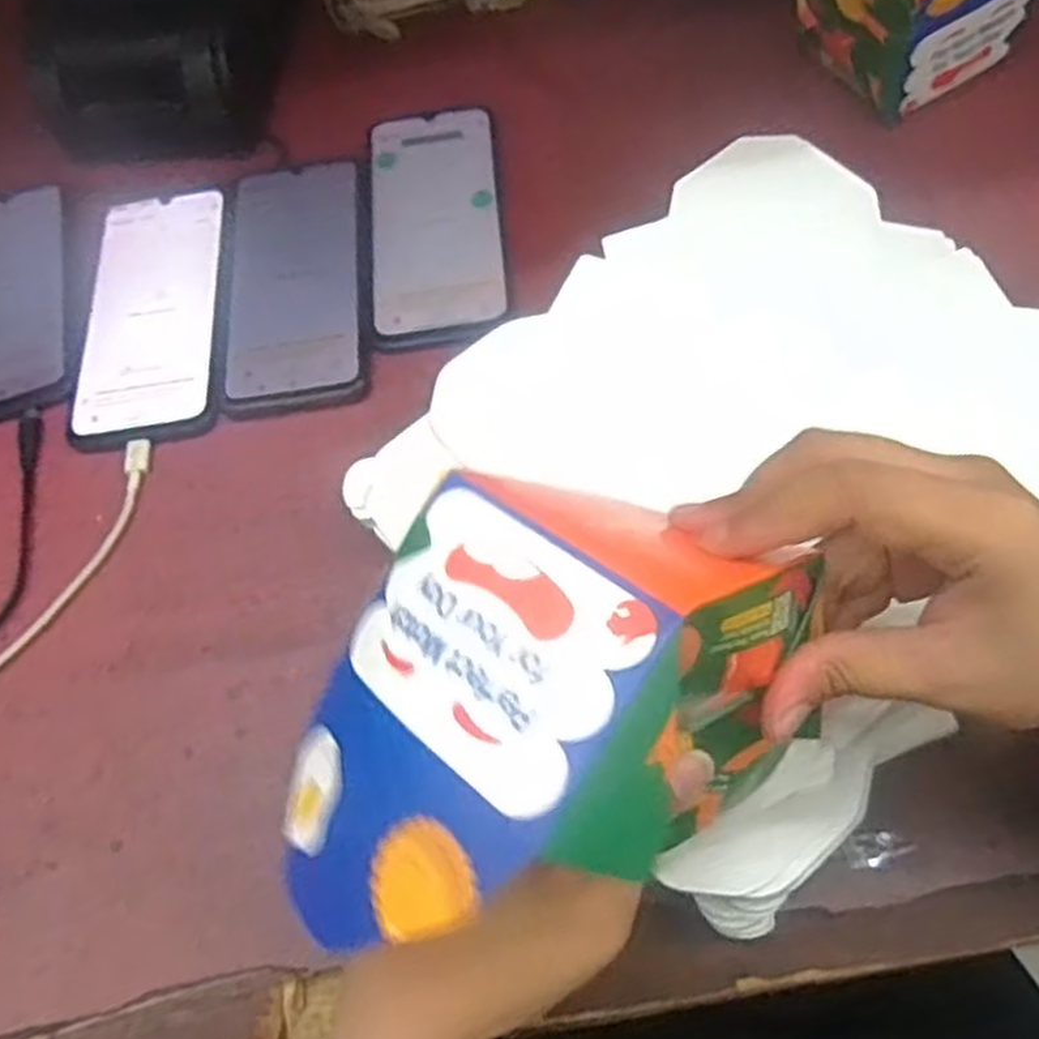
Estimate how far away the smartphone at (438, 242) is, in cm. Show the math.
Opposite edges: (422, 116), (444, 341)
Actual size across the line of sight ≈ 13.0 cm
Size in the image = √((444 - 422)² + (341 - 116)²) = 226 px
Focal length ≈ 940 px
Distance = focal length · actual size / size in the image = 940 · 13.0 / 226 = 54.1 cm
